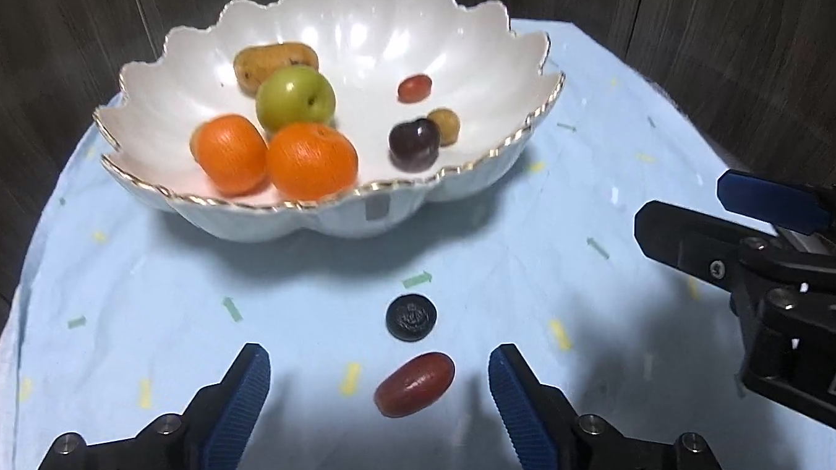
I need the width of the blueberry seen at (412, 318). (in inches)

0.9

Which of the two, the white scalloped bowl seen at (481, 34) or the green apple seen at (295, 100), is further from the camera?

white scalloped bowl

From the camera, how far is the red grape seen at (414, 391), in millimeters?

134

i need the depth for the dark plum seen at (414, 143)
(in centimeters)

19.8

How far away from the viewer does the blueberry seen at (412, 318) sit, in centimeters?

15.7

